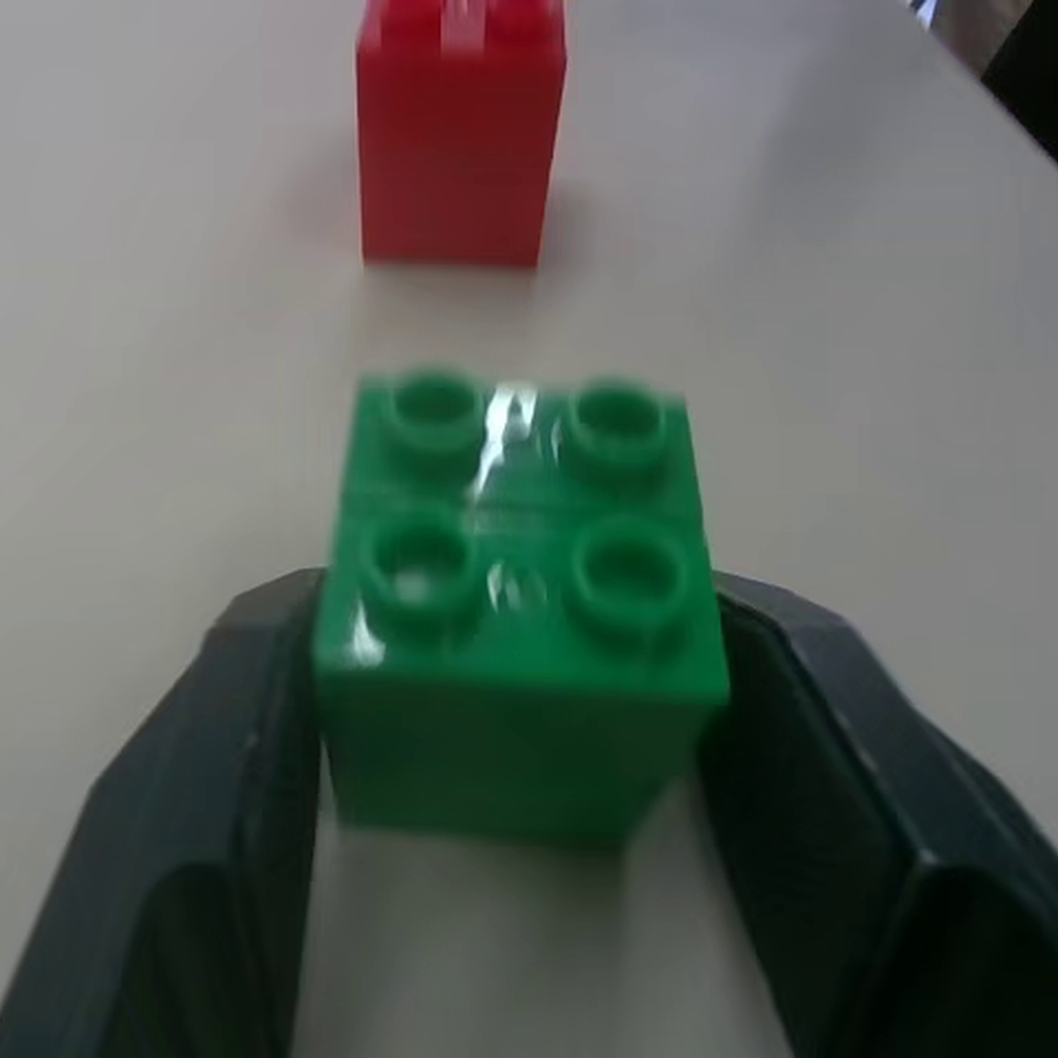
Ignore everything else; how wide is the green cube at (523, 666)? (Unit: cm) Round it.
About 3 centimetres.
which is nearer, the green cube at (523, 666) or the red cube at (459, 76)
Looks like the green cube.
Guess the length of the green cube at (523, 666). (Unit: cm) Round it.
Roughly 5 centimetres.
